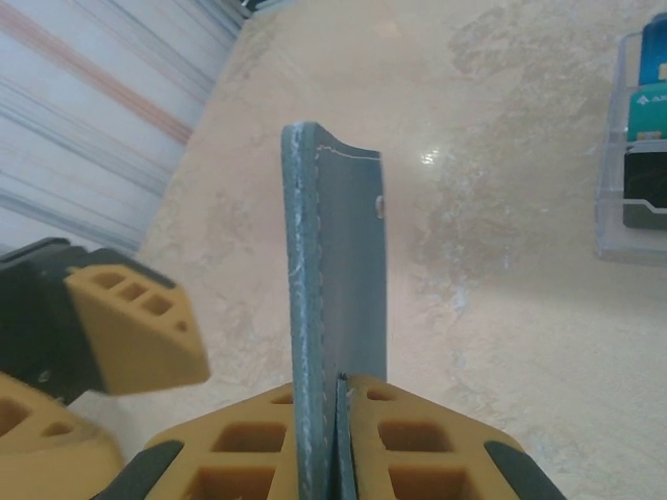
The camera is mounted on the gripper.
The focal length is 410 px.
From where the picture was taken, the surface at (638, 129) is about 23.0 cm away.
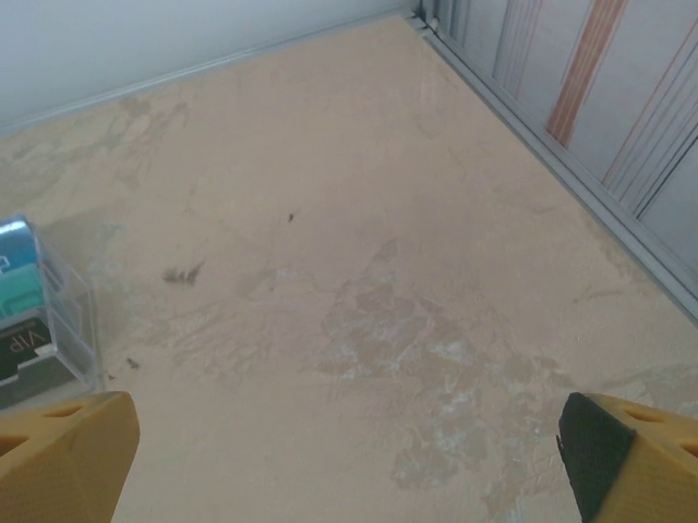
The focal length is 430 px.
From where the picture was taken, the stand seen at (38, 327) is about 27.0 cm away.
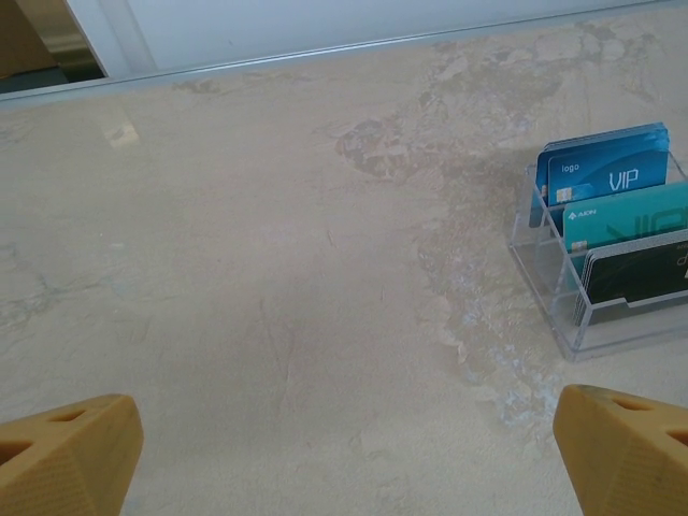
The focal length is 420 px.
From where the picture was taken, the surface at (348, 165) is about 37.6 cm away.
